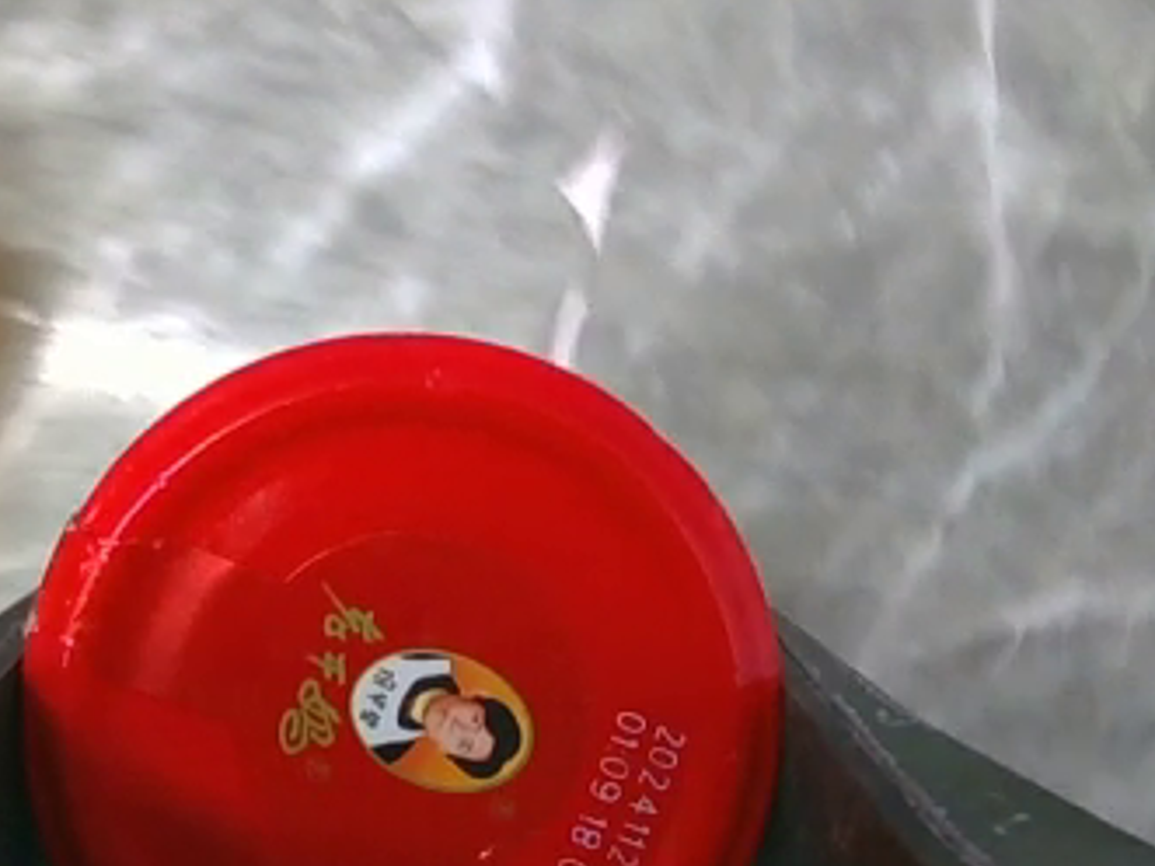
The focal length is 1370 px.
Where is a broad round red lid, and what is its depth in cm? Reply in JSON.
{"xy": [403, 651], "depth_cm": 11.5}
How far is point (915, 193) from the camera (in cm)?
30.1
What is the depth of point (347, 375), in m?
0.116
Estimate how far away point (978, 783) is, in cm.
9.4
